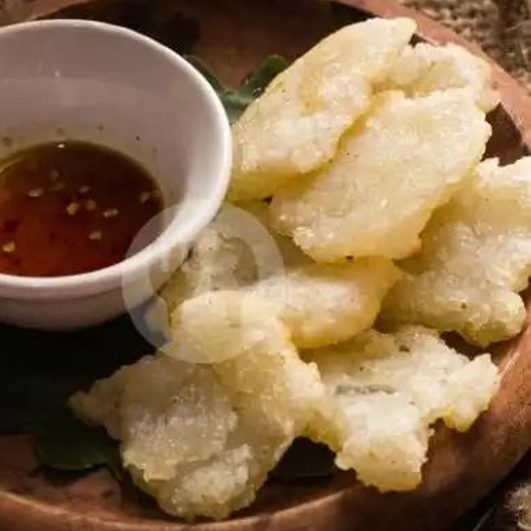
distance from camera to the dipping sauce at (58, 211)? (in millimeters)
Estimated at 504 mm.
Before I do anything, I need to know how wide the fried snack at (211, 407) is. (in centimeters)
About 4.4 cm.
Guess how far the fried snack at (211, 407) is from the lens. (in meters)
Looks like 0.449 m.
